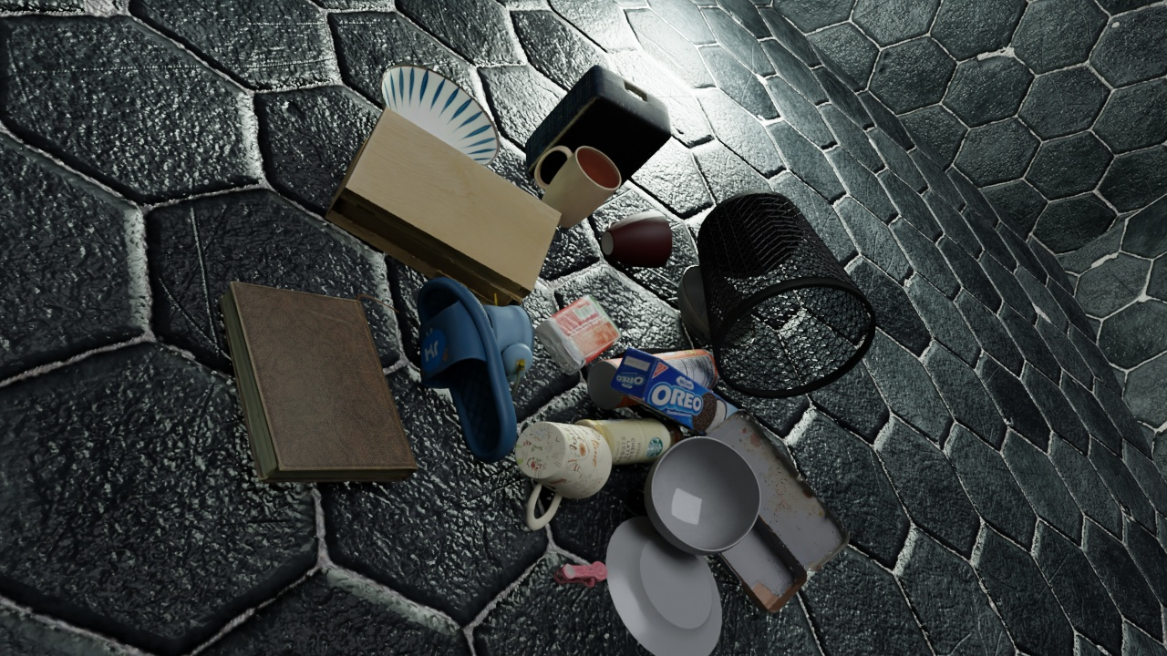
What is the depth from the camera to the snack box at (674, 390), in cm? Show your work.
Edges: (624, 351), (737, 412)
True size parallel to the image plane ≈ 16.3 cm
Size in the image = √((737 − 624)² + (412 − 351)²) = 128 px
Focal length ≈ 840 px
Distance from the camera = focal length × true size ÷ size in the image = 840 × 16.3 ÷ 128 = 107.0 cm
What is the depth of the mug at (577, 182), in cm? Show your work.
Edges: (542, 201), (608, 156)
True size parallel to the image plane ≈ 11.6 cm
Size in the image = √((608 − 542)² + (201 − 156)²) = 80 px
Distance from the camera = focal length × true size ÷ size in the image = 840 × 11.6 ÷ 80 = 121.8 cm
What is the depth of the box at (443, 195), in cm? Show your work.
Edges: (352, 161), (541, 271)
True size parallel to the image plane ≈ 26.1 cm
Size in the image = √((541 − 352)² + (271 − 161)²) = 219 px
Distance from the camera = focal length × true size ÷ size in the image = 840 × 26.1 ÷ 219 = 100.1 cm
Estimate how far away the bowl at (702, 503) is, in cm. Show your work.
Edges: (702, 436), (702, 555)
True size parallel to the image plane ≈ 13.9 cm
Size in the image = 555 − 436 = 119 px
Distance from the camera = focal length × true size ÷ size in the image = 840 × 13.9 ÷ 119 = 98.1 cm
